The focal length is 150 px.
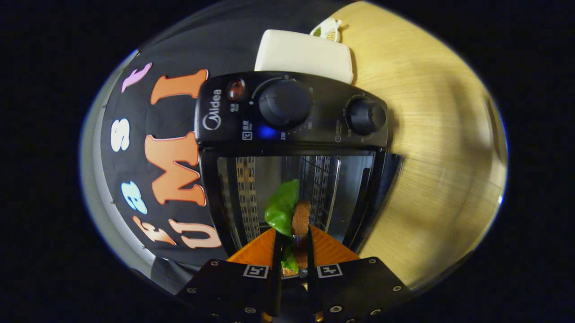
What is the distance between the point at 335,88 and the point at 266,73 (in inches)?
2.38

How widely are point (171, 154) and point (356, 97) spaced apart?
0.653 m

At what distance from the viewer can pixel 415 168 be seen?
121 millimetres

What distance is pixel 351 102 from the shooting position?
0.374 feet

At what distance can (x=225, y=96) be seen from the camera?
3.35 inches

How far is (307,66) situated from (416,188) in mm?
229

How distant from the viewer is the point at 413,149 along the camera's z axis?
0.123 m

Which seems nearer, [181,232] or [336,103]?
[336,103]

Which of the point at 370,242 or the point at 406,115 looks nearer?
the point at 406,115

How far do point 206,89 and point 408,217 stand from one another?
247 mm

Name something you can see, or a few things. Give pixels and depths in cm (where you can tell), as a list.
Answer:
- toaster oven (292, 148): 11.3 cm
- food (289, 211)

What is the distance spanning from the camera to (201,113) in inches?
3.27

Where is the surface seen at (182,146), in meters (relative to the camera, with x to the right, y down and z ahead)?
(-0.436, -0.096, 0.461)

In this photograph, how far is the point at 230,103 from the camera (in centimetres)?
8.8

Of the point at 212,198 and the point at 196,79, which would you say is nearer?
the point at 212,198

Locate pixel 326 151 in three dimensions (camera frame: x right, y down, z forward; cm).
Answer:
(3.1, -1.6, 12.6)

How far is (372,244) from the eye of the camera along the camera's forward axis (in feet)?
0.582

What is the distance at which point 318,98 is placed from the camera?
10.4 centimetres
